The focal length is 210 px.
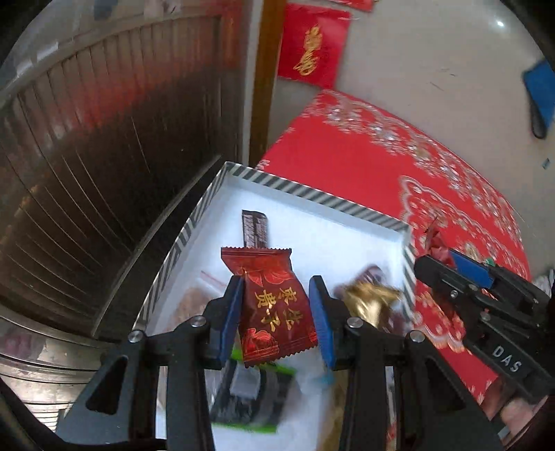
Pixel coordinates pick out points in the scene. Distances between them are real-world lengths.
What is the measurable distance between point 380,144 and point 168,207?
48.9 cm

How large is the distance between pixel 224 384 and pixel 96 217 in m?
0.323

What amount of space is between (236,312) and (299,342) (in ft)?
0.145

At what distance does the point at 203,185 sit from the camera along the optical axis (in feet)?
1.839

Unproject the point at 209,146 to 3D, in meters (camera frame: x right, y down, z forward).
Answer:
(-0.173, -0.219, 0.515)

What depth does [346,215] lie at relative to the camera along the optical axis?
22.8cm

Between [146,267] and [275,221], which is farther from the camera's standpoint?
[146,267]

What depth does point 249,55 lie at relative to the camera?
0.423 metres

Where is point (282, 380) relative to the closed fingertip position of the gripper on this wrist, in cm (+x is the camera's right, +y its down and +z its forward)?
(0.6, 8.1, 0.3)

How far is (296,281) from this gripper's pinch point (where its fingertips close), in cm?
1.4

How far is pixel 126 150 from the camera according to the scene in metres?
0.274

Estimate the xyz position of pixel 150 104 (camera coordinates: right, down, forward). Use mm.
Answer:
(-211, -211, 272)

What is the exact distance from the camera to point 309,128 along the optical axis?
0.353 m

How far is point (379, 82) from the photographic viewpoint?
0.439 metres

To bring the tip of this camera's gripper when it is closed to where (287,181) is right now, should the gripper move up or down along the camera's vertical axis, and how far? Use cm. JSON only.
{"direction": "up", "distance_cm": 8.4}

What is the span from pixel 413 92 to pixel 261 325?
0.662 meters

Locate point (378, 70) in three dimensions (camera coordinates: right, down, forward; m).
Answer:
(0.284, -0.435, 0.411)

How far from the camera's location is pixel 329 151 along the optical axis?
0.323m

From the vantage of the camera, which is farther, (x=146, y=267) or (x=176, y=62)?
(x=146, y=267)

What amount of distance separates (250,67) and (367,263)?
55.5 centimetres

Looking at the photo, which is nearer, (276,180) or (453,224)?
(276,180)

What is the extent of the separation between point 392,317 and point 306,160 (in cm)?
23.8

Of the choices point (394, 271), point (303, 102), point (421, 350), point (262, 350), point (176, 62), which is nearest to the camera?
point (421, 350)

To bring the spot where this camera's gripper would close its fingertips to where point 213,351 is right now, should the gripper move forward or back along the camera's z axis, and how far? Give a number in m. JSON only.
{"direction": "back", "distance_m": 0.064}

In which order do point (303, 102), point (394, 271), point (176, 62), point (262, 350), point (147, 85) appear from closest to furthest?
point (262, 350) → point (394, 271) → point (147, 85) → point (176, 62) → point (303, 102)

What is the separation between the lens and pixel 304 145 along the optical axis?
0.321 metres

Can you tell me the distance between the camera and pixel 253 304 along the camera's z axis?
0.377ft
